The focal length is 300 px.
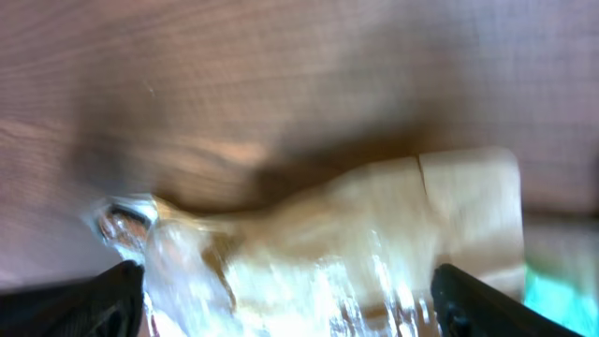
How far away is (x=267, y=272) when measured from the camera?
13.2 cm

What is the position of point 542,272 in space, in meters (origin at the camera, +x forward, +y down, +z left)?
(0.120, 0.042, -0.098)

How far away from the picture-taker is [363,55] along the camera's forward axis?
12.3 centimetres

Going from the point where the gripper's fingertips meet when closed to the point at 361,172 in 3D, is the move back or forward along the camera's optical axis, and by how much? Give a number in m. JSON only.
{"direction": "forward", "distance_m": 0.042}

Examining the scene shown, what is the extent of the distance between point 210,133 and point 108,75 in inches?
3.04

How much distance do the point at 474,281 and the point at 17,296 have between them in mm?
185

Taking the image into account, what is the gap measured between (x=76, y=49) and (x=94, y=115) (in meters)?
0.040

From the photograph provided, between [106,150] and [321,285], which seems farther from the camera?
[106,150]

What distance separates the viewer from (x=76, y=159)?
21.3 centimetres

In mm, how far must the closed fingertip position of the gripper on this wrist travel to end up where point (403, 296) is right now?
49

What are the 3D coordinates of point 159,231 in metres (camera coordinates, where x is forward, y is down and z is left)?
(0.164, 0.035, 0.075)

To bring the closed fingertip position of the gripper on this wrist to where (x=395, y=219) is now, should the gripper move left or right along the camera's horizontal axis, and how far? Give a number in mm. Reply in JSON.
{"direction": "right", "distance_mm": 36}

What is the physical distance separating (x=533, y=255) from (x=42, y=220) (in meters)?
0.336

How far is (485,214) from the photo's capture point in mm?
104

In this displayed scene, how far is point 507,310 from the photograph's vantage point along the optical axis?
0.213 feet

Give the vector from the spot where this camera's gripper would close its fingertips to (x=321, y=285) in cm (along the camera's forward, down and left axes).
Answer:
(3.1, 1.4, -1.0)

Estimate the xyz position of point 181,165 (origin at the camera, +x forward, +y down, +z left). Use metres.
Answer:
(0.177, -0.001, 0.068)

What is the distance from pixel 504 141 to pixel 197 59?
0.142m

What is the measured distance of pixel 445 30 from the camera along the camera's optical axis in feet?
0.362

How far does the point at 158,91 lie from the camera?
16.8 centimetres

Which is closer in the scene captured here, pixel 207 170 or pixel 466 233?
pixel 466 233

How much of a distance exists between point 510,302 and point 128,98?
0.197 m

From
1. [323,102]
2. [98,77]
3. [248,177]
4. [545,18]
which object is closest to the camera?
[545,18]

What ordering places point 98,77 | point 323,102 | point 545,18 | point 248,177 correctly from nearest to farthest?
point 545,18 < point 323,102 < point 248,177 < point 98,77

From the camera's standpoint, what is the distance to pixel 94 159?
206 millimetres

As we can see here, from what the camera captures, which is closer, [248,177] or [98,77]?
[248,177]

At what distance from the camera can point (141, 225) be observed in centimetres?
17.9
